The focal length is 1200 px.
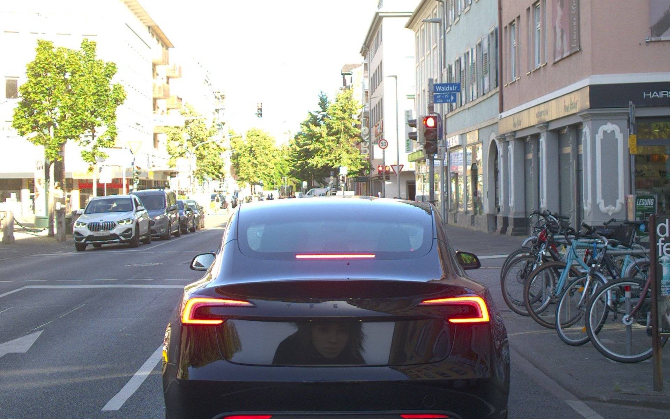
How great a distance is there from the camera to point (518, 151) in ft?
128

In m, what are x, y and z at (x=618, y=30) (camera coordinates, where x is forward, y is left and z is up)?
(27.12, -6.47, 3.94)

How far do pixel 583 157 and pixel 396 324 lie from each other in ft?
82.5

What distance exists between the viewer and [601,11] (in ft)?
89.7

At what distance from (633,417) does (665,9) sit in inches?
804

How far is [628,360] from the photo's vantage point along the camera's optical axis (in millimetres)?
9994

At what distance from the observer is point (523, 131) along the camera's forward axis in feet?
121

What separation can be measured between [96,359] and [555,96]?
23197mm

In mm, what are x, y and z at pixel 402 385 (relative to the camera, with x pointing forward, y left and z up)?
(5551, -326, -832)

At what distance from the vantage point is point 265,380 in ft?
18.5

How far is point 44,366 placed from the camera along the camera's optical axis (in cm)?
1031

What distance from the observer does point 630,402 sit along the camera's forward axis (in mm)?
8410

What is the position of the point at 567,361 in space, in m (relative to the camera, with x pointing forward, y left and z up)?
(10.44, -2.05, -1.35)

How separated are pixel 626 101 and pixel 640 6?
216cm

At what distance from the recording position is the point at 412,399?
5654 millimetres

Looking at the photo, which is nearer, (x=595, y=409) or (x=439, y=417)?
(x=439, y=417)

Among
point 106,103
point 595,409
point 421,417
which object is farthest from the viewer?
point 106,103

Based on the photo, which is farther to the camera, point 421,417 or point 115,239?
point 115,239

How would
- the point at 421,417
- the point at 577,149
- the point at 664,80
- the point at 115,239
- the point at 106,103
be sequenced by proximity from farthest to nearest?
1. the point at 106,103
2. the point at 115,239
3. the point at 577,149
4. the point at 664,80
5. the point at 421,417

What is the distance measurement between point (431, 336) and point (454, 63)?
51.5 meters

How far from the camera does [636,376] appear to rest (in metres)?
9.64

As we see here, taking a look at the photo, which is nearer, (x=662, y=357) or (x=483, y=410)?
(x=483, y=410)

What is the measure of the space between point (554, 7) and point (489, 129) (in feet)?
40.5
